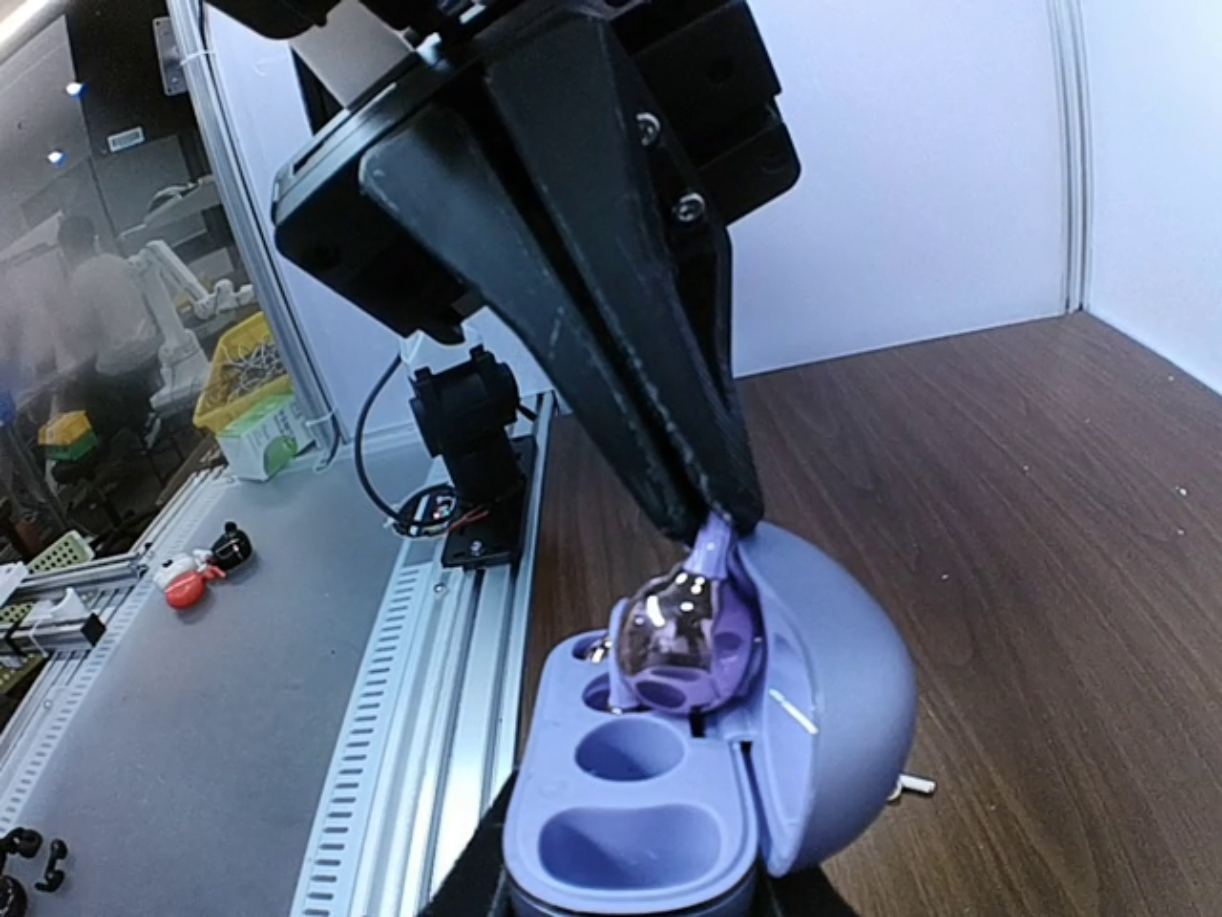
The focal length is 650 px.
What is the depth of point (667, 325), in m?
0.08
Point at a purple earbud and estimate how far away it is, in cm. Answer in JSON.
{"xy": [684, 631], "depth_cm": 7.7}
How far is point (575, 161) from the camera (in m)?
0.08
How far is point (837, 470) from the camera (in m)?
0.52
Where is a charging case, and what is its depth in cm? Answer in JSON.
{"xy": [638, 812], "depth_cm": 6.1}
